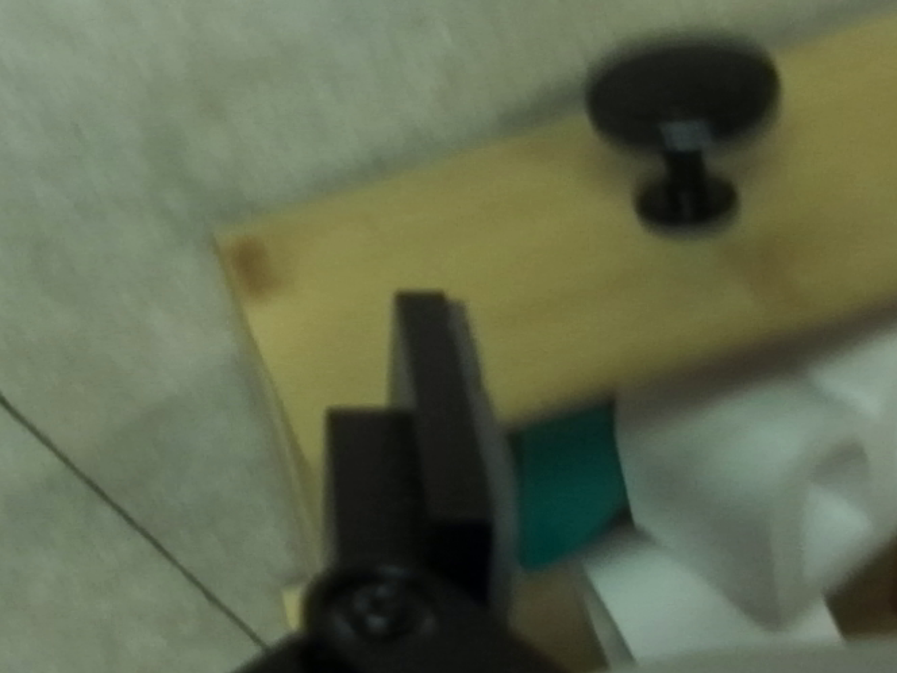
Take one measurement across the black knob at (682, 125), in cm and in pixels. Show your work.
Actual span ≈ 3.3 cm
Opposite edges: (682, 34), (682, 233)
Span in pixels = 233 − 34 = 199 px
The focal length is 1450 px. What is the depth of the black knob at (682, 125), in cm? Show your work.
Distance from the camera = focal length × actual span ÷ span in pixels = 1450 × 3.3 ÷ 199 = 24.0 cm
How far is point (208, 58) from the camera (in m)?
0.260
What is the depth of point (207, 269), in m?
0.287
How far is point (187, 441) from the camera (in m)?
0.312
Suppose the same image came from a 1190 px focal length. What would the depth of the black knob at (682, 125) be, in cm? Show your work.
Distance from the camera = focal length × actual span ÷ span in pixels = 1190 × 3.3 ÷ 199 = 19.7 cm
